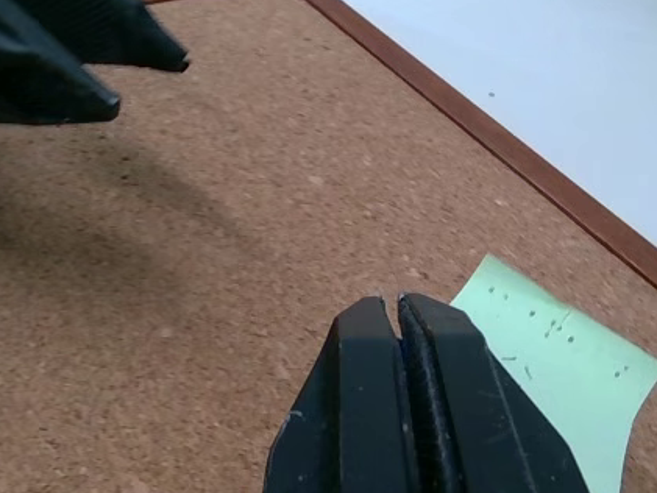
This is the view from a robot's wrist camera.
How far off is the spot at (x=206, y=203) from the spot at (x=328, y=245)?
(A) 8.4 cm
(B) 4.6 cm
B
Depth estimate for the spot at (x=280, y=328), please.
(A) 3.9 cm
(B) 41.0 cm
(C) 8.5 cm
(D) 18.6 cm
D
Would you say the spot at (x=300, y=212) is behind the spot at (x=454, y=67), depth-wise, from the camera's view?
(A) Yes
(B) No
B
